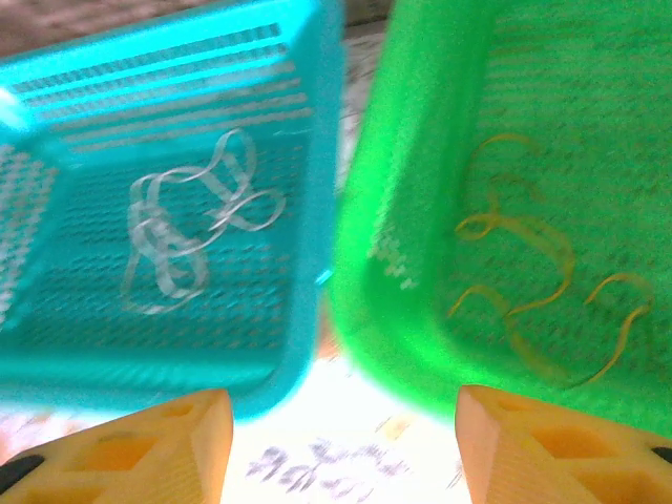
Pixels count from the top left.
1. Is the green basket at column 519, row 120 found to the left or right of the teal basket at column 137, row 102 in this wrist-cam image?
right
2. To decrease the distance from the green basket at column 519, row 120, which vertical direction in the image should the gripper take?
up
